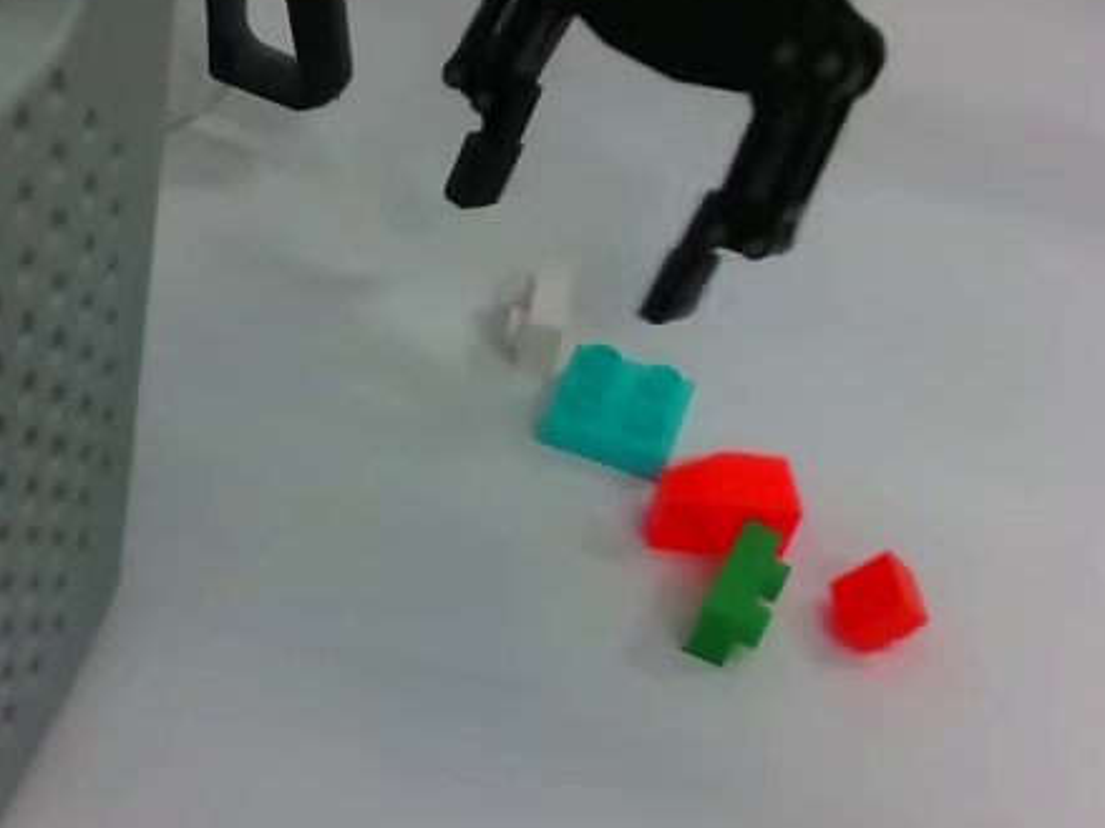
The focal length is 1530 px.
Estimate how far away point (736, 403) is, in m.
0.387
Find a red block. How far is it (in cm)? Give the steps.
Pixel: (879, 610)
Edges: (834, 628), (915, 582)
Size in the image = √((915 − 834)² + (628 − 582)²) = 93 px
Real size ≈ 1.9 cm
Distance from the camera = focal length × real size / size in the image = 1530 × 1.9 / 93 = 31.3 cm
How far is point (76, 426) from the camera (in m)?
0.235
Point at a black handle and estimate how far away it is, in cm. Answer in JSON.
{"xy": [310, 79], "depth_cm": 41.4}
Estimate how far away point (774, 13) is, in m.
0.293
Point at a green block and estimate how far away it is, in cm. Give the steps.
Pixel: (736, 615)
Edges: (712, 662), (776, 533)
Size in the image = √((776 − 712)² + (662 − 533)²) = 144 px
Real size ≈ 3.2 cm
Distance from the camera = focal length × real size / size in the image = 1530 × 3.2 / 144 = 34.0 cm
